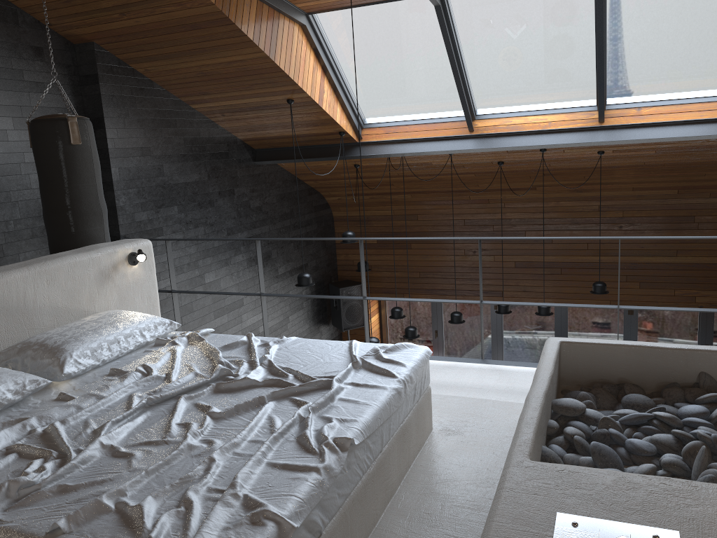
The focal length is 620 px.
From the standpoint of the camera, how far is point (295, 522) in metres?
1.73

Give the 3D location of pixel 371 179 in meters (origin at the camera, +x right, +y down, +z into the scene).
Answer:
(0.18, -1.21, 8.57)

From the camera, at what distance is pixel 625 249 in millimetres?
8379

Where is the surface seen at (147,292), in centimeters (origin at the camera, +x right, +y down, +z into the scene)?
(-136, 16, 401)

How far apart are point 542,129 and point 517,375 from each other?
3135 millimetres

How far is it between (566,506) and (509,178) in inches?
265

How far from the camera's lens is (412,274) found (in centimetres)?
960

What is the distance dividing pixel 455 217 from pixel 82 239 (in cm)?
585

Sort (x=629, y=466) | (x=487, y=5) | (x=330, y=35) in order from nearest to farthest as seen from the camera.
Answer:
(x=629, y=466) → (x=487, y=5) → (x=330, y=35)

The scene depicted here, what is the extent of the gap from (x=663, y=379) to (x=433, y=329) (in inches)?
283

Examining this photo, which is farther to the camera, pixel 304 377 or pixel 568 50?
pixel 568 50

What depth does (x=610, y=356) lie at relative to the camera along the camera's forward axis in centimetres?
305

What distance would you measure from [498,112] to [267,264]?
3.41 metres

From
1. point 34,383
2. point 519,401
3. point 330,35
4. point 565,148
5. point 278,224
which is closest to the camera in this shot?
point 34,383

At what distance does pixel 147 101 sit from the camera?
5.92 meters

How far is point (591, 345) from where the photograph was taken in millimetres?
3080

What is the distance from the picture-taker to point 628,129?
241 inches

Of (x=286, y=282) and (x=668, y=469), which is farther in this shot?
(x=286, y=282)

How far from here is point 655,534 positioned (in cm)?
159

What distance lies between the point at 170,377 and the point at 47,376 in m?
0.59

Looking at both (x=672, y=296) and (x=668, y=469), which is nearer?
(x=668, y=469)

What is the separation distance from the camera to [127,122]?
18.6ft

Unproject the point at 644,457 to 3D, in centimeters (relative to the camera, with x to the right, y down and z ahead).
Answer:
(109, 72, 236)
